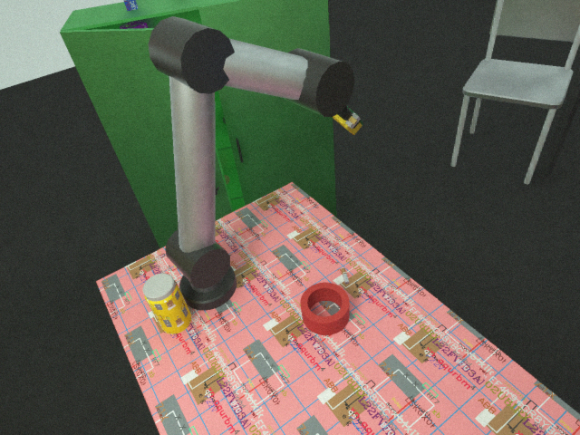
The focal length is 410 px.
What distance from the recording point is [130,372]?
159.7 cm

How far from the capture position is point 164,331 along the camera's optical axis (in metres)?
0.932

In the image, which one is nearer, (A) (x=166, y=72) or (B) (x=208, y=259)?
(A) (x=166, y=72)

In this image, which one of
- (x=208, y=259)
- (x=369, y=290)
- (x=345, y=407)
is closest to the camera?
(x=345, y=407)

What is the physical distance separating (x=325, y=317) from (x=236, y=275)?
0.282 meters

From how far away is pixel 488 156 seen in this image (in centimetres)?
236.7

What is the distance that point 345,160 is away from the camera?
2.482 metres

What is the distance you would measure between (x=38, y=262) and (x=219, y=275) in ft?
5.357

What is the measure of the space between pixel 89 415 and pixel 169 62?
1378mm

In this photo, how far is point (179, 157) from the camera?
774 mm

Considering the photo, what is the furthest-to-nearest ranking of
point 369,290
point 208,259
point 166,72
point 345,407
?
point 369,290, point 208,259, point 345,407, point 166,72

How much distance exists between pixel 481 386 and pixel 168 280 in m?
0.655

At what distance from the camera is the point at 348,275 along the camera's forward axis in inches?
39.64

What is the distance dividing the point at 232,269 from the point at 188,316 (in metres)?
0.156

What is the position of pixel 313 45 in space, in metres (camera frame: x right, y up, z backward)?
(0.084, 0.625, -1.493)

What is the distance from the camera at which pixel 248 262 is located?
1.072 meters

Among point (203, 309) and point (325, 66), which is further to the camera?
point (203, 309)

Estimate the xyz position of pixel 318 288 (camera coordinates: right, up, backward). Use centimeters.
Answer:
(6.4, -16.1, -92.6)

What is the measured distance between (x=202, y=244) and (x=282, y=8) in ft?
3.057

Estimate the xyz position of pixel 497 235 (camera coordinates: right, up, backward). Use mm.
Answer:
(972, -83, -1919)

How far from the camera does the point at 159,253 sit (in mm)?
1131

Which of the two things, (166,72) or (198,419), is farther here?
(198,419)

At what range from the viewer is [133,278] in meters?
1.072
